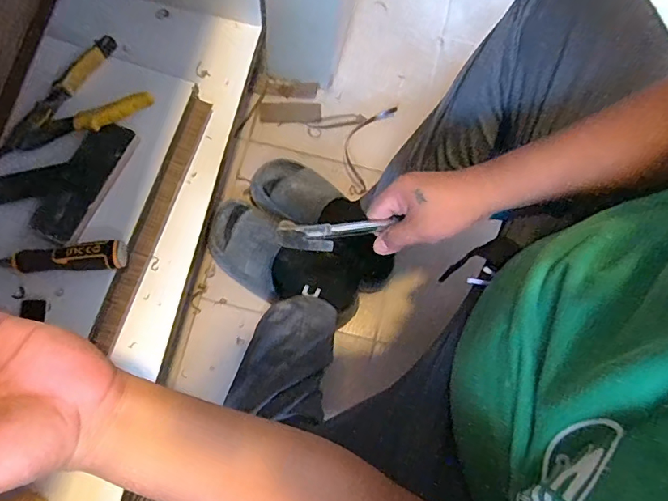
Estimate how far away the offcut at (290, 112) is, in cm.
87.0
